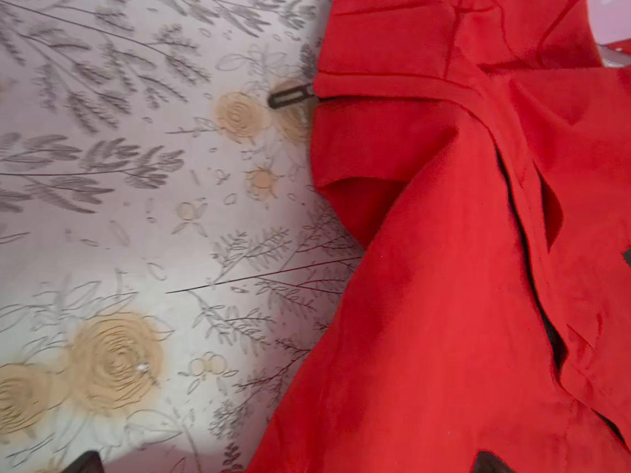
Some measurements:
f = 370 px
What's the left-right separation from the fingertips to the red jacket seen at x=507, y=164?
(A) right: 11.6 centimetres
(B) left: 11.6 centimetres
(A)
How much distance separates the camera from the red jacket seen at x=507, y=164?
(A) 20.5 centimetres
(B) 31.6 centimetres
(A)
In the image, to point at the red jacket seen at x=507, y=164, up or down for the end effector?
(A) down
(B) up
(B)
